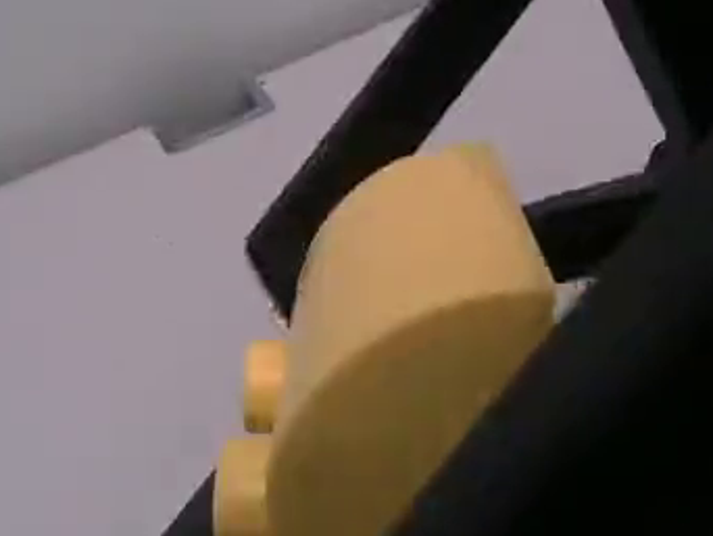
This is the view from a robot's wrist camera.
Report the depth value at pixel (607,42). In centimetres, please.
47.0 cm
Estimate the camera's range to pixel (440,217). In centimetres, please.
6.9 cm
How much further from the lens than pixel (222,405) is pixel (57,76)? In centimetres, please.
8.5 cm
please estimate depth for pixel (76,46)
In centimetres, please.
42.8 cm
